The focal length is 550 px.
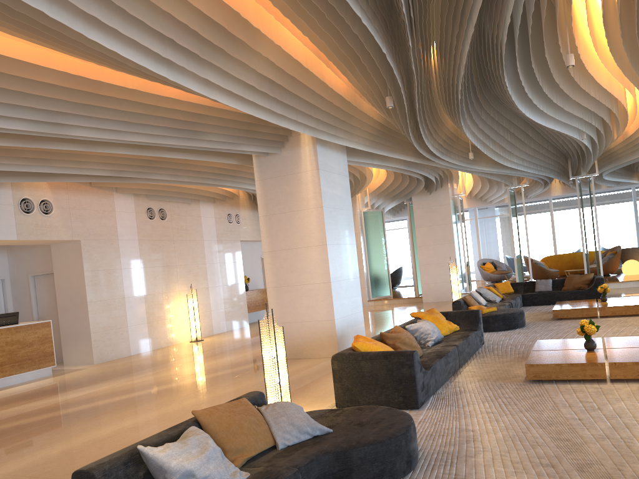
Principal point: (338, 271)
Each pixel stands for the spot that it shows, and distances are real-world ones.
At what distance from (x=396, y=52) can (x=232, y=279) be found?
1117 centimetres

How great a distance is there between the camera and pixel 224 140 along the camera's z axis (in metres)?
8.47

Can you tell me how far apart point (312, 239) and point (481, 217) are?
17308 millimetres

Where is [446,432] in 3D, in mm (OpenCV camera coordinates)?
(903, 1350, 4634)

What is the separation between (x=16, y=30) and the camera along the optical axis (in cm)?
486

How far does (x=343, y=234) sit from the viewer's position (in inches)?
385

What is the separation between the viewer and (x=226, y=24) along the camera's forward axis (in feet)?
17.1

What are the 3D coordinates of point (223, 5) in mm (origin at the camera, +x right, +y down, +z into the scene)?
(-1084, -2497, 5189)

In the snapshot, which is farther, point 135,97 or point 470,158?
point 470,158

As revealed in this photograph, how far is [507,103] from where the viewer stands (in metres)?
8.95

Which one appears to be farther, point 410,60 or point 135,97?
point 135,97

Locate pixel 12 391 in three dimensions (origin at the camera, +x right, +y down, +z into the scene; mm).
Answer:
(-5405, 1990, 9178)

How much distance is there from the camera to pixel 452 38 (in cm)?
602

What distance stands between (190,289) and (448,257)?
8.36 m

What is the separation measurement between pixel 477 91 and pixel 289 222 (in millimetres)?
3623

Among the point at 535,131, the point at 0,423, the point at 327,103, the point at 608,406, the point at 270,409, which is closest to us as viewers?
the point at 270,409

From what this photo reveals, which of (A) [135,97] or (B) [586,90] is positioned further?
(B) [586,90]

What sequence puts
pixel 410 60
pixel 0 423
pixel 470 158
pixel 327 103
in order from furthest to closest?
1. pixel 470 158
2. pixel 327 103
3. pixel 0 423
4. pixel 410 60

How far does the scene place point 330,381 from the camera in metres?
7.29

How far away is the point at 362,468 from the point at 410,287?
71.5 ft

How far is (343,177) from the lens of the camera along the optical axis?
10012mm

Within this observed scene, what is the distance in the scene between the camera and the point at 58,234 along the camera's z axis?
36.0 feet

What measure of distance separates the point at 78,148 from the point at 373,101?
167 inches
